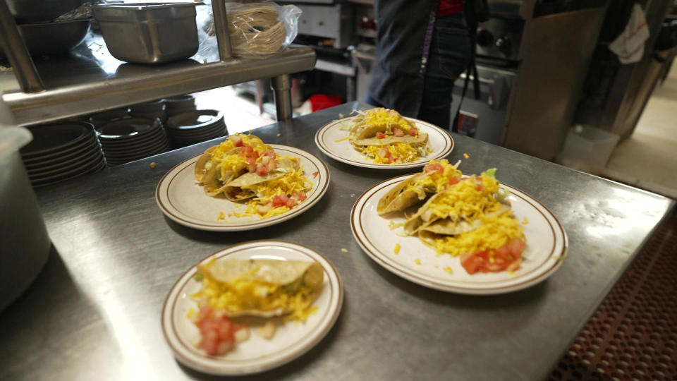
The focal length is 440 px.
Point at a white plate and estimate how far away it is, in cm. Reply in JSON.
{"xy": [433, 266], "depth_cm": 51.6}
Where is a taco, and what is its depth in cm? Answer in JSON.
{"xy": [261, 287], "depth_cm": 43.6}
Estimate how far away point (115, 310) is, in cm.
48.5
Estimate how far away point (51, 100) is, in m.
0.623
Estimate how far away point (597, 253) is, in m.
0.560
